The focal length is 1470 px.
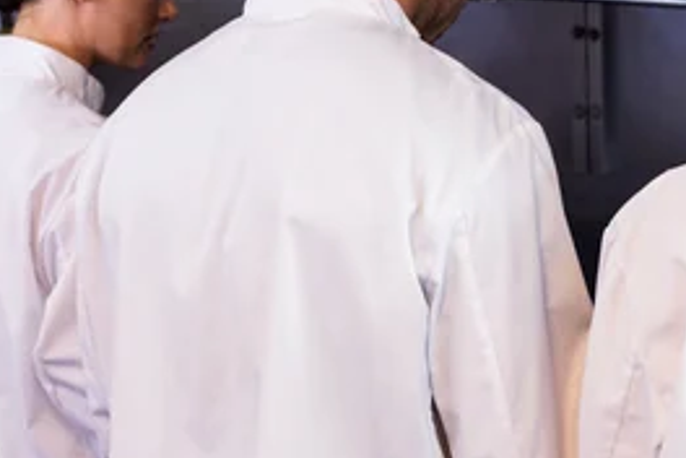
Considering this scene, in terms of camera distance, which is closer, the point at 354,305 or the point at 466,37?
the point at 354,305

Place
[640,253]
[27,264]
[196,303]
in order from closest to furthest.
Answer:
[640,253], [196,303], [27,264]

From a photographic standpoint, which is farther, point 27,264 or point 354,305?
point 27,264

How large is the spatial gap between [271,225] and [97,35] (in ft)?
1.72

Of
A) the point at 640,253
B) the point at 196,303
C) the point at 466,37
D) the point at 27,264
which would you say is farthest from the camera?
the point at 466,37

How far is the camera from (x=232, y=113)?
117cm

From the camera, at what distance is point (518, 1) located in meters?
2.15

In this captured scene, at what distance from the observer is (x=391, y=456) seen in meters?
1.15

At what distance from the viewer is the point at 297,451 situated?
115cm

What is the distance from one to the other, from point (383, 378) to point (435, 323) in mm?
58

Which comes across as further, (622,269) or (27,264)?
(27,264)

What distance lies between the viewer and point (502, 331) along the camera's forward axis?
3.67 ft

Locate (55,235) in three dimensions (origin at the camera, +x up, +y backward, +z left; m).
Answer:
(-0.01, -1.39, 0.27)

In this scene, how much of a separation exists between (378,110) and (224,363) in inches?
9.4

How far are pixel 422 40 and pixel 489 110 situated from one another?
0.13 metres

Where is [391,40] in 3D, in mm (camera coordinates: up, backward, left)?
(151, -1173, -39)

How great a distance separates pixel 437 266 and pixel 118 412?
0.31 meters

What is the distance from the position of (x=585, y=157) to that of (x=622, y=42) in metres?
0.18

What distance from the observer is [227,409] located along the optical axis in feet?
3.92

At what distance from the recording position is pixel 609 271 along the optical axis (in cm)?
104

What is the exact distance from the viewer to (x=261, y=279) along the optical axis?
1150 millimetres

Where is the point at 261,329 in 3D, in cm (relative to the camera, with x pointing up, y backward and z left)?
(-8, -116, 6)

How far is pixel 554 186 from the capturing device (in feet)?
3.81
